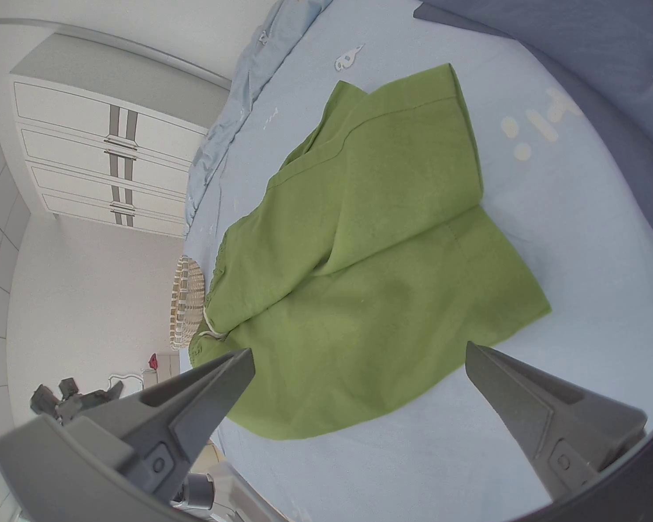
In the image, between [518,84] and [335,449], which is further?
[335,449]

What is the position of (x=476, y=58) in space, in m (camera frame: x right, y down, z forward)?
(0.106, -0.146, 0.105)

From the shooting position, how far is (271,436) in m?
0.199

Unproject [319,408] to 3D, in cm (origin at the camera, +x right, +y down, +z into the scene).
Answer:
(-0.8, 11.8, 16.7)

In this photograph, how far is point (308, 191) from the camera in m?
0.200

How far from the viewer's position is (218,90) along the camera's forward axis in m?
1.292

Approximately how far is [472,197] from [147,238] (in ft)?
9.417

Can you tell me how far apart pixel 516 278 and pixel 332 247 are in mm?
129

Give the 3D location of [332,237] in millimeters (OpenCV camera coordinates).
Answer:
(5, -18, 176)

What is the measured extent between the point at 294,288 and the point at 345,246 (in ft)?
0.310

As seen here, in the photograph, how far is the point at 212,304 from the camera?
32.9cm

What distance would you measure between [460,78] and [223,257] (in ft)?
1.431

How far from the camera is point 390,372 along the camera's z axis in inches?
5.33

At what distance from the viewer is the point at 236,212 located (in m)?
0.465

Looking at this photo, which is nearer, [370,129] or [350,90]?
[370,129]

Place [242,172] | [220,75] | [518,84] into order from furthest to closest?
[220,75], [242,172], [518,84]

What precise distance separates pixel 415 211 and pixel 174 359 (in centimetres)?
344.2

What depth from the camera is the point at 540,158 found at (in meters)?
0.081

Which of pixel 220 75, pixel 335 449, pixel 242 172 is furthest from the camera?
pixel 220 75

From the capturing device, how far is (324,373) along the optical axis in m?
0.172

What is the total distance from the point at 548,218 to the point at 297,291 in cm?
20.9

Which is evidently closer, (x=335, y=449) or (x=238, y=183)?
(x=335, y=449)

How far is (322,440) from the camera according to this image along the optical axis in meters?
0.186
